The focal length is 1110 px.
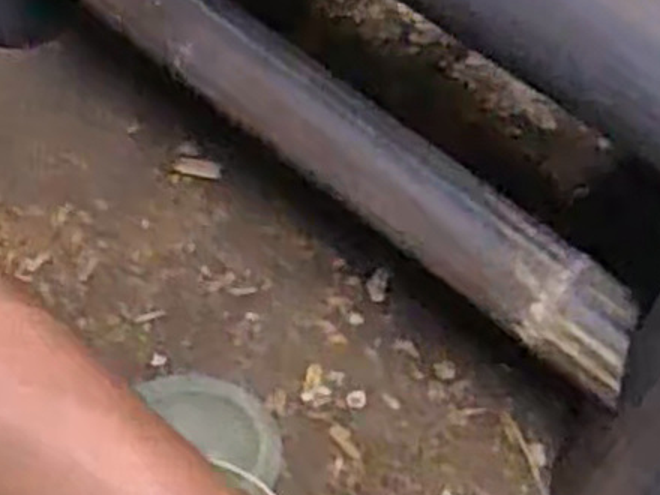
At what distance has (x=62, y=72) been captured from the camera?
0.857 metres

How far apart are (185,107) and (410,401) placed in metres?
0.288

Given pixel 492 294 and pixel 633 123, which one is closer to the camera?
pixel 633 123

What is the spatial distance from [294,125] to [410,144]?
68 millimetres

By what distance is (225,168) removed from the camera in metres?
0.818

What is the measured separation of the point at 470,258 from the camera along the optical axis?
0.607m

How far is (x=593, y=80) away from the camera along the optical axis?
459 mm

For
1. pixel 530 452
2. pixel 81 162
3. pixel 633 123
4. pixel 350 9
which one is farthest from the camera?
pixel 350 9

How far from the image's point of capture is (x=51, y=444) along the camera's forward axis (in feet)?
0.997

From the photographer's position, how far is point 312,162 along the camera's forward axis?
638 mm

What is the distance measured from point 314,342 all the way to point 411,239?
0.151 m

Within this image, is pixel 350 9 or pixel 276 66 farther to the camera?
pixel 350 9

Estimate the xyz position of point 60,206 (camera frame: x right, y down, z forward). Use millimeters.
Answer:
(-194, -30, 785)

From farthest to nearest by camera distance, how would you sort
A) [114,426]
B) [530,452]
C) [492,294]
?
[530,452], [492,294], [114,426]

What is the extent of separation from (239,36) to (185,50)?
3.7 cm

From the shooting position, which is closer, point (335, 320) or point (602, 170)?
point (335, 320)

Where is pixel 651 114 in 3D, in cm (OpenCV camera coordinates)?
(12.6, -5.2, 45.0)

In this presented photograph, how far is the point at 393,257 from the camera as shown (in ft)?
2.556

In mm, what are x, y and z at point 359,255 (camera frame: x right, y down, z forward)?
(20, 6, 779)

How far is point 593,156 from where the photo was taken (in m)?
0.847

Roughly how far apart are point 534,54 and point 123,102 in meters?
0.445

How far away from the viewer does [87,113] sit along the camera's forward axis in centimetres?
84.1

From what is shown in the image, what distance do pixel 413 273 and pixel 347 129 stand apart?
17.3 centimetres
